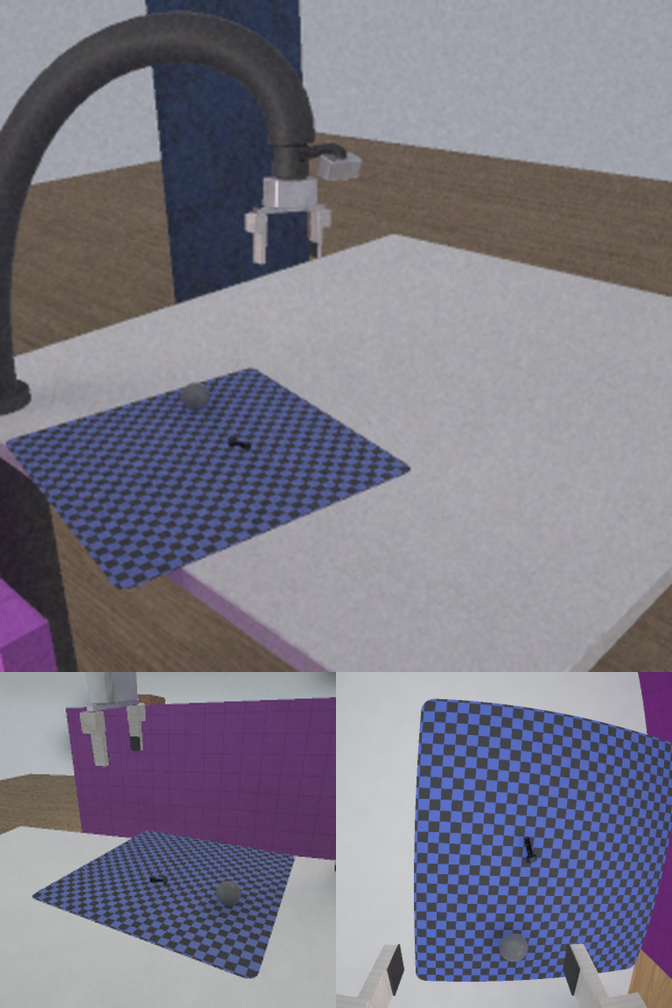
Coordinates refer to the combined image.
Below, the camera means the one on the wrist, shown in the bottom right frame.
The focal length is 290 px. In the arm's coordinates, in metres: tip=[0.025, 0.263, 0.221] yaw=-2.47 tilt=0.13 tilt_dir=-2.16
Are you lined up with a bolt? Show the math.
Bolt: pixel (530, 851)
Spot straight below the gripper: (460, 846)
Gap right in the picture ≈ 0.088 m
Gap up in the picture ≈ -0.007 m
Picture right, in the arm's axes = (cos(yaw), sin(yaw)) = (cos(-2.47), sin(-2.47)) = (-0.783, -0.622)
Picture up, in the arm's axes = (-sin(yaw), cos(yaw)) = (0.622, -0.783)
Move = gap right × picture right + gap up × picture up = 0.088 × (-0.783, -0.622) + (-0.007) × (0.622, -0.783) = (-0.073, -0.049) m
New position = tip + move = (0.025, 0.263) + (-0.073, -0.049) = (-0.048, 0.214) m
Distance to move = √((-0.073)² + (-0.049)²) = 0.088 m
Lined up (within 0.02 m)? 0.088 ≥ 0.02, so no
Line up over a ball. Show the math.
Ball: pixel (514, 946)
Spot straight below the gripper: (460, 846)
Gap right in the picture ≈ 0.065 m
Gap up in the picture ≈ -0.130 m
Picture right, in the arm's axes = (cos(yaw), sin(yaw)) = (cos(-2.47), sin(-2.47)) = (-0.783, -0.622)
Picture up, in the arm's axes = (-sin(yaw), cos(yaw)) = (0.622, -0.783)
Move = gap right × picture right + gap up × picture up = 0.065 × (-0.783, -0.622) + (-0.130) × (0.622, -0.783) = (-0.132, 0.061) m
New position = tip + move = (0.025, 0.263) + (-0.132, 0.061) = (-0.107, 0.324) m
Distance to move = √((-0.132)² + 0.061²) = 0.145 m
Lined up before the move (within 0.02 m)? 0.145 ≥ 0.02, so no
